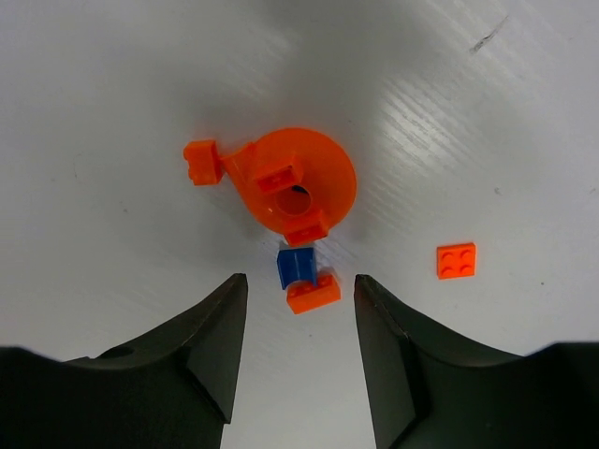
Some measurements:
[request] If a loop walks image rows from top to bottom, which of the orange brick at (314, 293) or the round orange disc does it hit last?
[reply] the orange brick
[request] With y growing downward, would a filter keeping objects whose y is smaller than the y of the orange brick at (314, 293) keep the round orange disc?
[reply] yes
